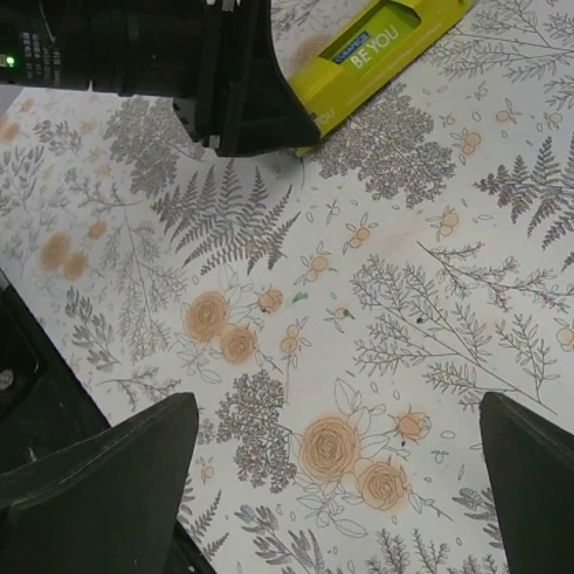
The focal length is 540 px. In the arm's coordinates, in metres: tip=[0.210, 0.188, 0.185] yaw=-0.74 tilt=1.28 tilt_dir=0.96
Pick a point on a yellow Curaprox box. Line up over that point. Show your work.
Yellow Curaprox box: at (391, 30)
Where the gripper would land: (469, 474)
Error right in the image ≈ -0.022 m
Error up in the image ≈ 0.310 m
Image right, in the arm's axes = (cos(yaw), sin(yaw)) = (cos(-0.74), sin(-0.74)) = (0.738, -0.674)
Image up, in the arm's axes = (-sin(yaw), cos(yaw)) = (0.674, 0.738)
Move = error right * image right + error up * image up = -0.022 * (0.738, -0.674) + 0.310 * (0.674, 0.738) = (0.193, 0.244) m
Goal = tip + move = (0.210, 0.188) + (0.193, 0.244) = (0.403, 0.432) m
Distance to move = sqrt(0.193^2 + 0.244^2) = 0.311 m
Lined up to begin with (within 0.02 m)? 0.311 >= 0.02, so no
